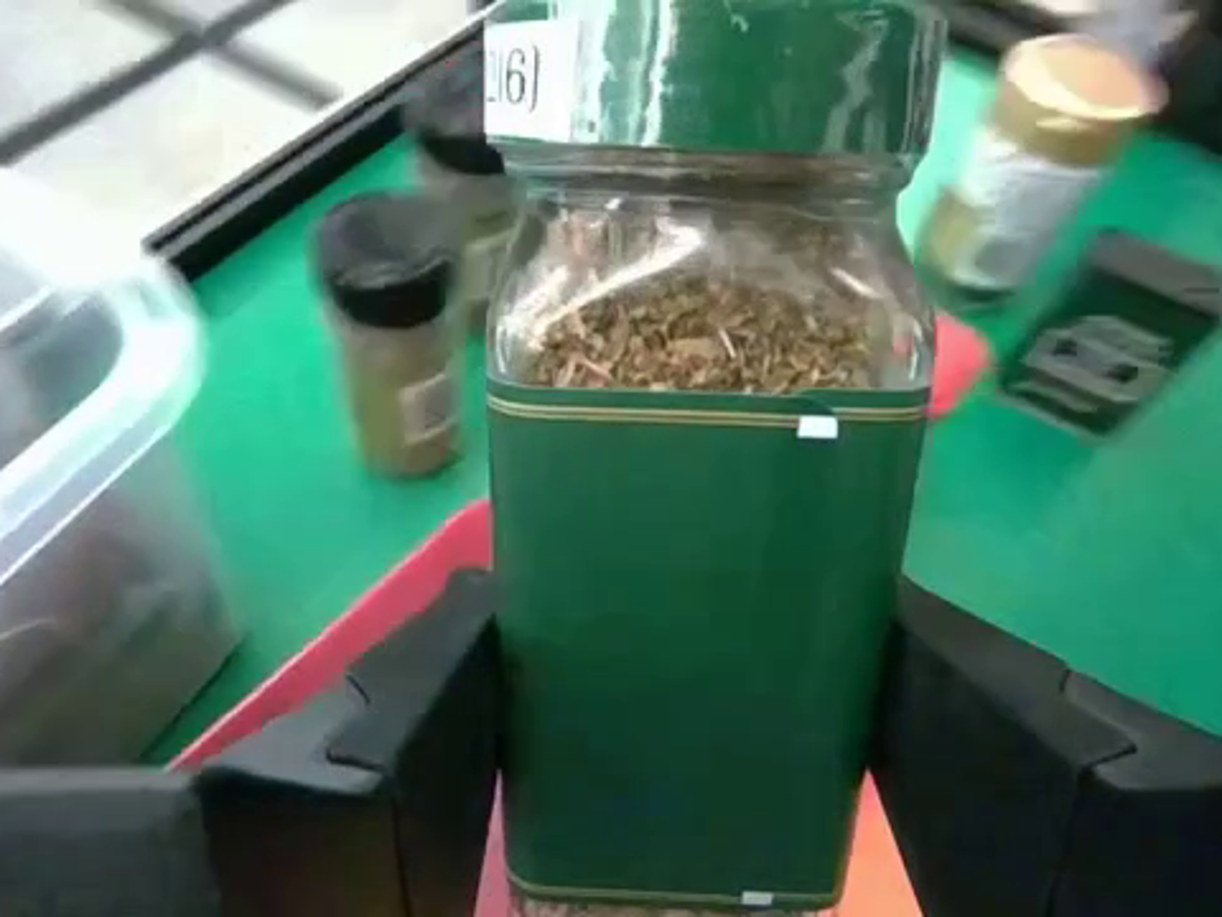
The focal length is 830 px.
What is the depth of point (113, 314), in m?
0.173
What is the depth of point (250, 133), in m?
1.736
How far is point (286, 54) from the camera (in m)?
1.905
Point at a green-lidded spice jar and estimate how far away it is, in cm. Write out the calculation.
Position in the image: (709, 357)
Endpoints: (492, 458), (917, 458)
Apparent size = 917 - 492 = 425 px
Actual size ≈ 4.1 cm
Depth = focal length · actual size / apparent size = 830 · 4.1 / 425 = 8.0 cm
